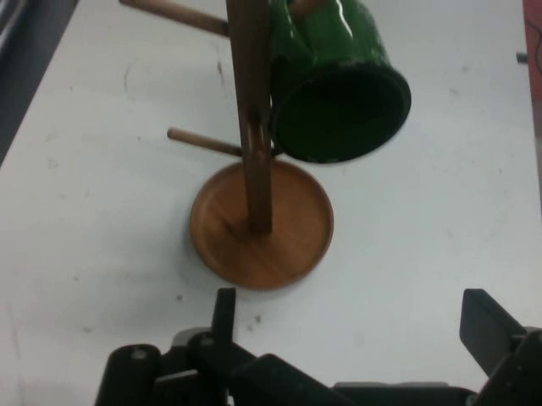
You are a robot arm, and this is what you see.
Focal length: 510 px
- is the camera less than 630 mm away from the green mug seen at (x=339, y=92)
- yes
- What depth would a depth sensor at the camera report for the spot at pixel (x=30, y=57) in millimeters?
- 654 mm
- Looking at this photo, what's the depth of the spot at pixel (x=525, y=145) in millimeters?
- 581 mm
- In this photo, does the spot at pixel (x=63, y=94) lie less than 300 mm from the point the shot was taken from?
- no
